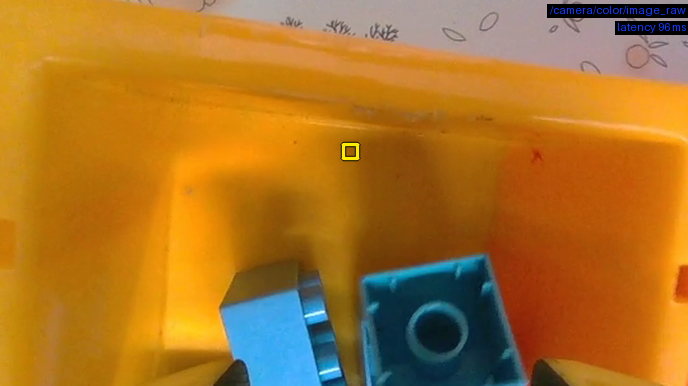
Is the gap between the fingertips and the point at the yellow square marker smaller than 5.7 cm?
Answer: no
